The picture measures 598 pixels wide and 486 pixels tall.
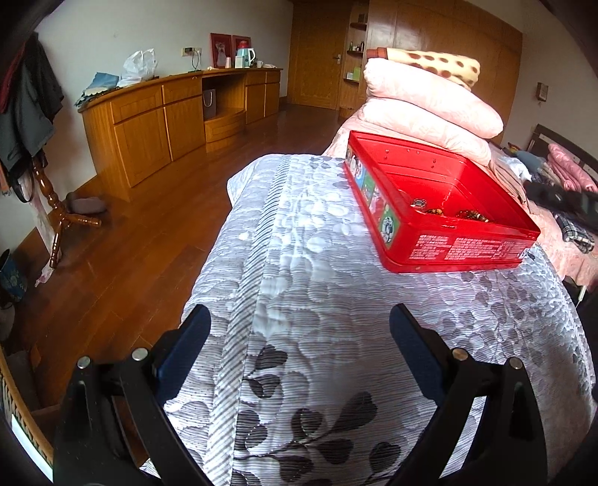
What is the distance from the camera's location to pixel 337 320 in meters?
0.166

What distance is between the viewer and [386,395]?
12.4 centimetres

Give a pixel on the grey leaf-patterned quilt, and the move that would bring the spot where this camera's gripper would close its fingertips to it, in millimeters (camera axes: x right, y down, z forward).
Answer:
(299, 262), offset (-1, -20, 77)

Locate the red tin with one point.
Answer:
(441, 209)

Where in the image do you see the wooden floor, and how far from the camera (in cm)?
(149,224), 99.9 cm

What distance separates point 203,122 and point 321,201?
1670 millimetres

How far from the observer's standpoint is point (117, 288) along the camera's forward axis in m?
0.708

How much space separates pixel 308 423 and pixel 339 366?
0.045 metres

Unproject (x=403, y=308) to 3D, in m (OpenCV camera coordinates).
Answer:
(0.047, 0.029, 0.096)

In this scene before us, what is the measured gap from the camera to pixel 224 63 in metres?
1.803

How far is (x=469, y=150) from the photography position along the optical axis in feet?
2.448

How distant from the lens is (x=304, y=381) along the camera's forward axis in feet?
0.430

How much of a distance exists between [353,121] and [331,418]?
992mm

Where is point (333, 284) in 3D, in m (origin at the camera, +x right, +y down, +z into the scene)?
(0.027, 0.033, 0.192)

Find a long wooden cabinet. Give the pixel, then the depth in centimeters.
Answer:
[168,112], 111.7 centimeters

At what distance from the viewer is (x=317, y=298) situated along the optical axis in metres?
0.180

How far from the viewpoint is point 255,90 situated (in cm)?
194.3

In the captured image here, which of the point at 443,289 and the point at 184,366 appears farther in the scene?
the point at 443,289

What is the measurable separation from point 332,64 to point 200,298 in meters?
4.090

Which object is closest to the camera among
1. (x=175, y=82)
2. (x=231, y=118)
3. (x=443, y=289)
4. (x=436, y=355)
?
(x=436, y=355)

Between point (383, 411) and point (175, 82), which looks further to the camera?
point (175, 82)
